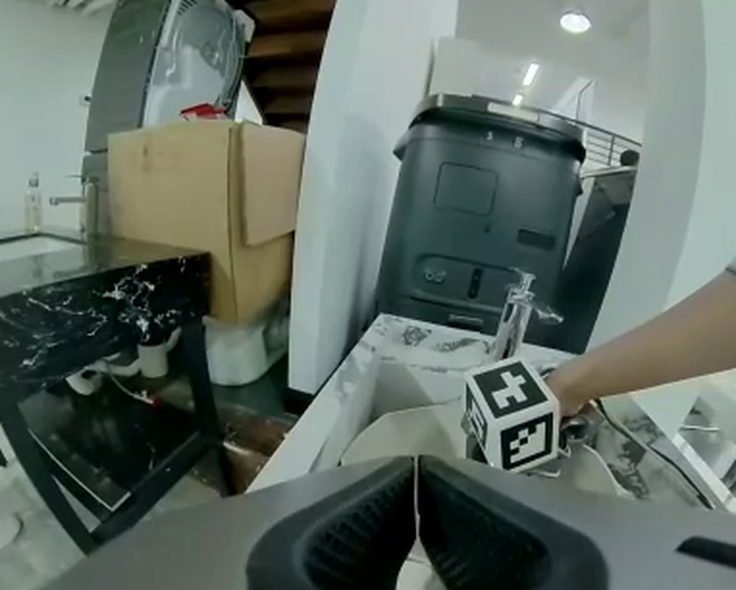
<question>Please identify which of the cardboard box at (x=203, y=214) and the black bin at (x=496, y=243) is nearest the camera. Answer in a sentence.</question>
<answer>In the depth comparison of the cardboard box at (x=203, y=214) and the black bin at (x=496, y=243), the closer one is the cardboard box.</answer>
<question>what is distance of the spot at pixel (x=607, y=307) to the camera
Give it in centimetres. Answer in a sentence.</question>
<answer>Relative to the camera, the spot at pixel (x=607, y=307) sits at a depth of 62.1 cm.</answer>
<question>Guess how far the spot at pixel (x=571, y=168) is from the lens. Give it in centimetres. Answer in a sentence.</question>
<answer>From the viewpoint of this photo, the spot at pixel (x=571, y=168) is 69.4 cm away.</answer>
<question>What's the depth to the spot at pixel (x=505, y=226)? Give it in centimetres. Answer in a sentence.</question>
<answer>Relative to the camera, the spot at pixel (x=505, y=226) sits at a depth of 74.9 cm.</answer>
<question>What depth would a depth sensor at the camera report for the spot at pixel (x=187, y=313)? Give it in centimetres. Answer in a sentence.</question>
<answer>The estimated depth of the spot at pixel (x=187, y=313) from the camera is 63.4 cm.</answer>
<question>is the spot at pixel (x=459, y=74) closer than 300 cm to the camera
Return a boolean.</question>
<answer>True</answer>
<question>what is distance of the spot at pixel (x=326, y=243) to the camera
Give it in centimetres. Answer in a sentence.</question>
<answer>The spot at pixel (x=326, y=243) has a depth from the camera of 82.1 cm.</answer>
